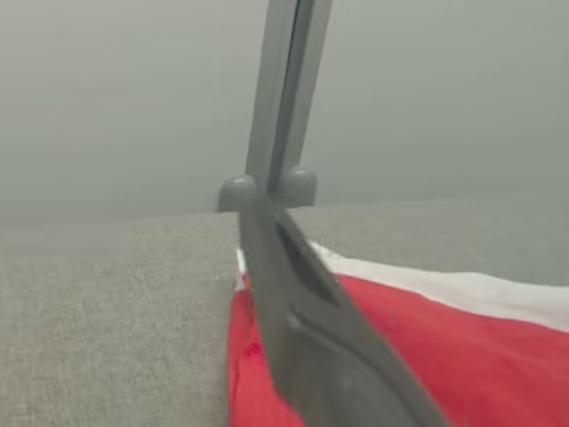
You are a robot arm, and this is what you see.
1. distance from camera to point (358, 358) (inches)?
3.2
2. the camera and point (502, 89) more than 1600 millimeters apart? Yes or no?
No
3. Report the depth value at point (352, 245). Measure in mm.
355
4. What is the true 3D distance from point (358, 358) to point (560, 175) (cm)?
85.7
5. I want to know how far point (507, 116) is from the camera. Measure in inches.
31.3
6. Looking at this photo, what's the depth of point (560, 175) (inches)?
34.4
